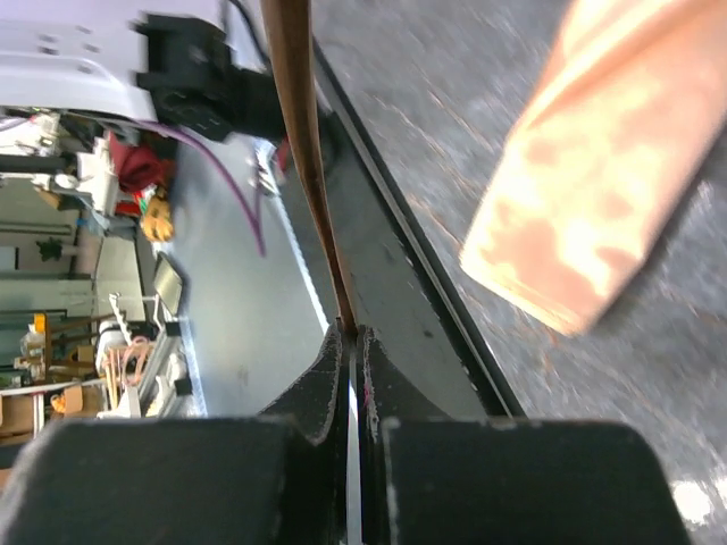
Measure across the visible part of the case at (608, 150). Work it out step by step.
True span ≈ 8.5 cm
Endpoints: (523, 110), (686, 187)
Apparent span = √((686 − 523)² + (187 − 110)²) = 180 px
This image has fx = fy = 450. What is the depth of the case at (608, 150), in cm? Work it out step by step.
Depth = focal length × true span ÷ apparent span = 450 × 8.5 ÷ 180 = 21.2 cm
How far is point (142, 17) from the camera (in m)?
0.355
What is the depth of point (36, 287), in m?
5.003
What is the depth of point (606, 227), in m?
0.208
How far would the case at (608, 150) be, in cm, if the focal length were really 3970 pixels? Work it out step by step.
Depth = focal length × true span ÷ apparent span = 3970 × 8.5 ÷ 180 = 187.5 cm
